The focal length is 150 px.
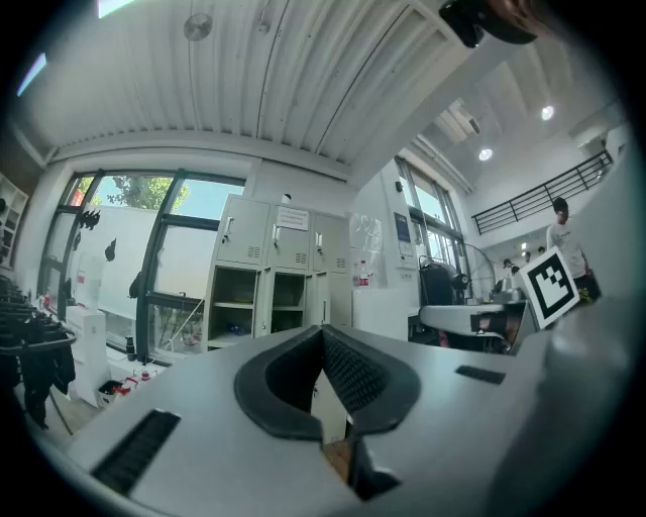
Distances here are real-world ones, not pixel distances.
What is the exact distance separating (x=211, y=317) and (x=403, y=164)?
491.8 centimetres

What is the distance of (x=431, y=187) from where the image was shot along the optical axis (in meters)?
4.08

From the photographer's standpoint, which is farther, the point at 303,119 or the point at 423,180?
the point at 423,180

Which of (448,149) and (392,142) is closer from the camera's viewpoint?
(392,142)

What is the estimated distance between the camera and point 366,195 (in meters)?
2.04

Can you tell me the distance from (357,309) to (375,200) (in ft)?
5.52

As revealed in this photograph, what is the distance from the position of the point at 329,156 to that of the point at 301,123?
0.56m

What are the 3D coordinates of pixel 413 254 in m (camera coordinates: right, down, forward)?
(1.396, 0.017, 2.115)

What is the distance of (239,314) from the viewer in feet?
3.43

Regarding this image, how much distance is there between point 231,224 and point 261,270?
33.9 centimetres

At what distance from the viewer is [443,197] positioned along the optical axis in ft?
13.95

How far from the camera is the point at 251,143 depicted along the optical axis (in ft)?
4.62

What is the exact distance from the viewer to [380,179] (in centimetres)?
229.7

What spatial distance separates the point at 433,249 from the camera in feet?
9.75

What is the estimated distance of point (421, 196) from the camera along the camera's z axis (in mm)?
3427

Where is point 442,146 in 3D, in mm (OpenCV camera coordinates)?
(3508, -3102, 3172)

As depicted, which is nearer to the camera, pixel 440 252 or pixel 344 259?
pixel 344 259

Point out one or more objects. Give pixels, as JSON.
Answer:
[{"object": "cabinet", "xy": [267, 293]}]
